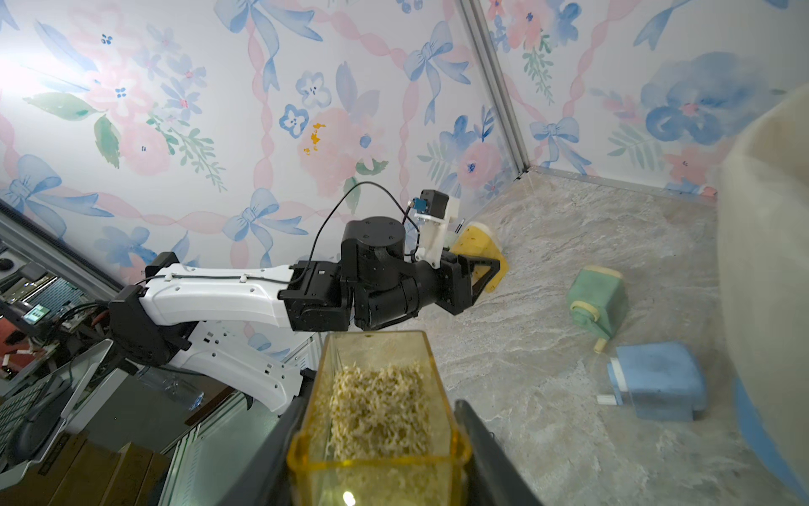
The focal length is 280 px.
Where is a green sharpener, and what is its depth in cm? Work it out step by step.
Pixel: (596, 294)
Opposite edges: (583, 327), (615, 271)
Span in pixels = √((615 − 583)² + (327 − 271)²) = 64 px
True span ≈ 8.7 cm
Distance = focal length × true span ÷ span in pixels = 280 × 8.7 ÷ 64 = 38.1 cm
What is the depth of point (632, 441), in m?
0.340
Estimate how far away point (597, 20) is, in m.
0.477
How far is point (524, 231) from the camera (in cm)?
66.3
